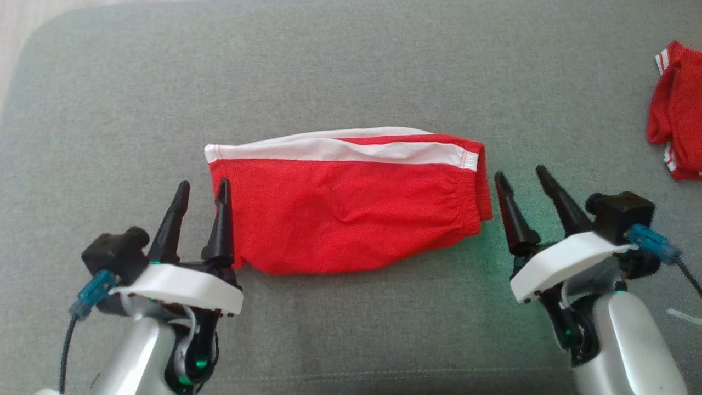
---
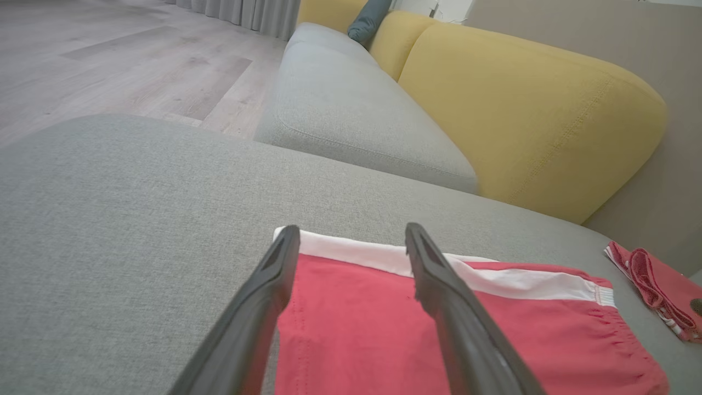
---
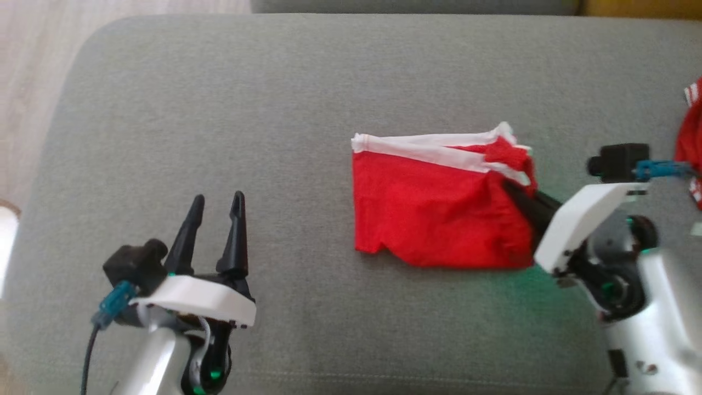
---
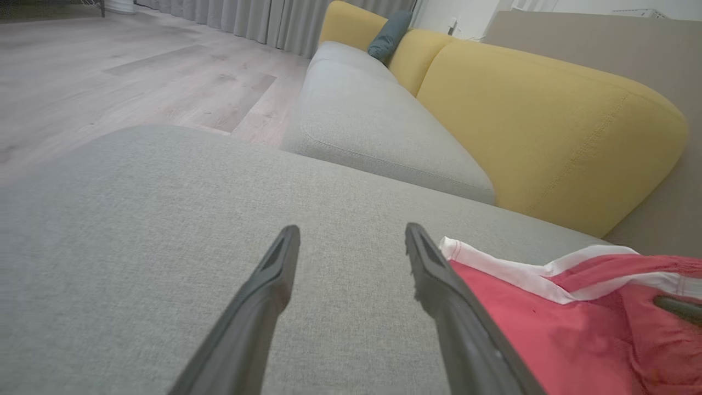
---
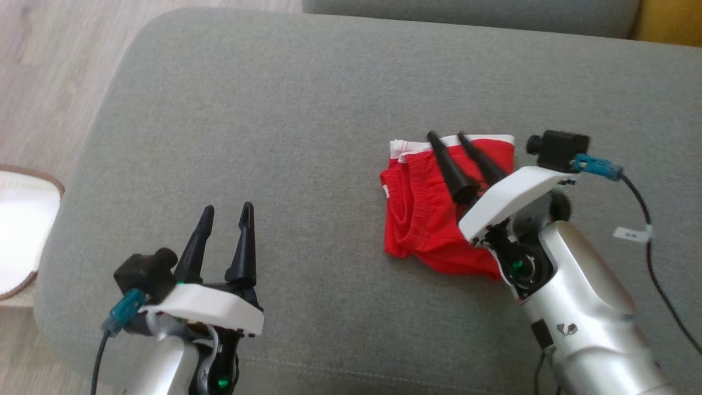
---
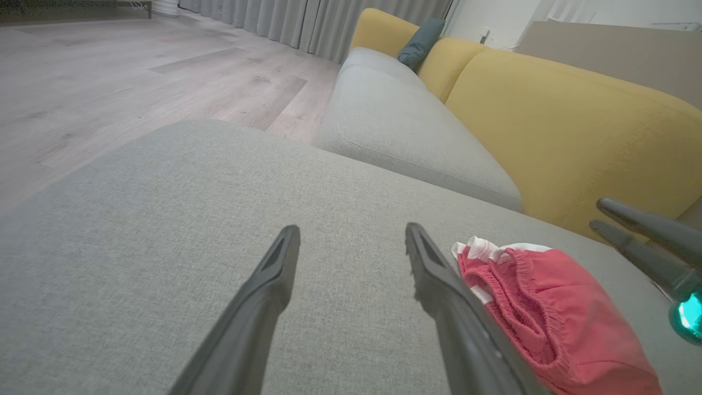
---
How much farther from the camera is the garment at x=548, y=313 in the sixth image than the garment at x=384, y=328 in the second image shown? 0.030 m.
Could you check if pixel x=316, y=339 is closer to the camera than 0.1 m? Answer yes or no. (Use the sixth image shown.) No.
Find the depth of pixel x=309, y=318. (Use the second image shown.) About 0.177 m.
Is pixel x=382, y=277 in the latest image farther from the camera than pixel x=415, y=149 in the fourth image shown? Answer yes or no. No.
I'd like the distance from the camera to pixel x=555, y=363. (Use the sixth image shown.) About 0.184 m.
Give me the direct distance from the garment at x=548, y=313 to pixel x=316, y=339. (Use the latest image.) About 0.186 m.
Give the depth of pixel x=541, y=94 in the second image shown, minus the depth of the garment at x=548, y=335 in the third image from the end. 0.394 m.
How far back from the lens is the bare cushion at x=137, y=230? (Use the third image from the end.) About 0.216 m.
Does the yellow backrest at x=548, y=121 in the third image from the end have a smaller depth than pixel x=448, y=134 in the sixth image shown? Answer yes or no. Yes.
